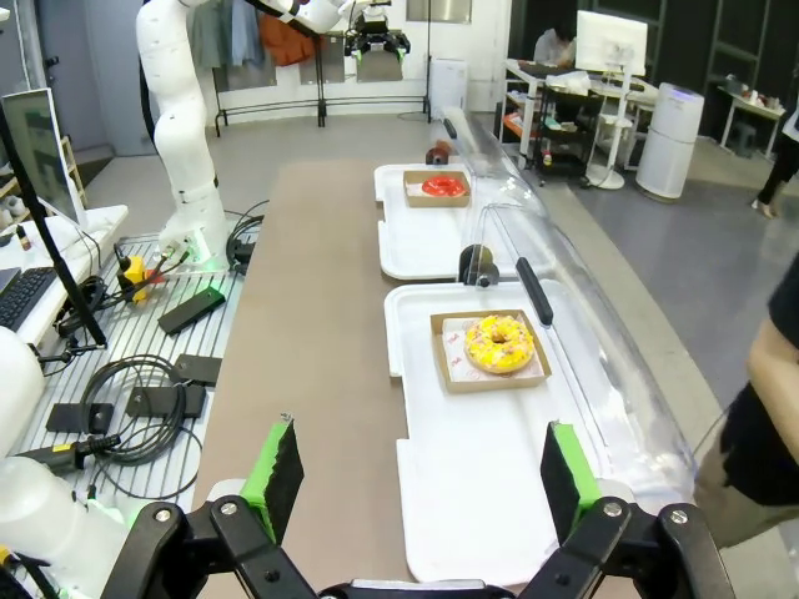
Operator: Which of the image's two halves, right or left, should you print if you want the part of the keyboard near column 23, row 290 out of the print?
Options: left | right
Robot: right
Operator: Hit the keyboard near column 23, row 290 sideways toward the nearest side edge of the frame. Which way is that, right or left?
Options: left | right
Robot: left
